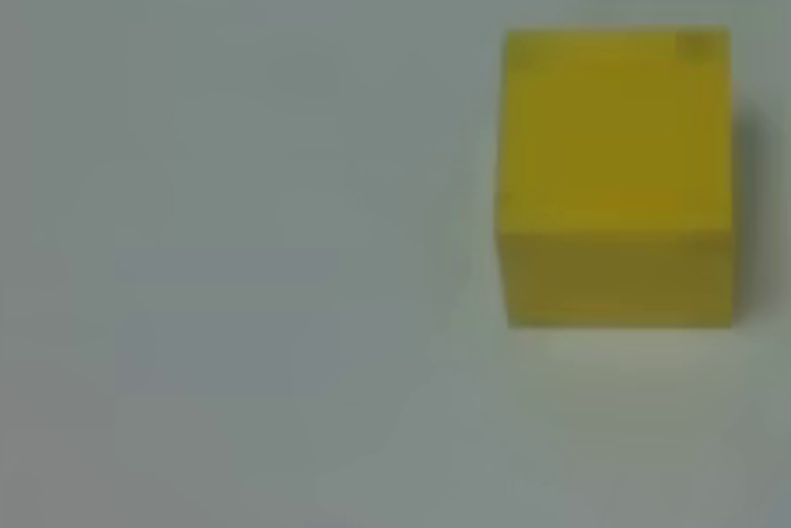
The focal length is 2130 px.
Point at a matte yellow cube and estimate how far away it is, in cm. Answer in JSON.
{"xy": [614, 176], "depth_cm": 35.3}
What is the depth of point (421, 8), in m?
0.422
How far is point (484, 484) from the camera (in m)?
0.363
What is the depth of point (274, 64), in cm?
41.5
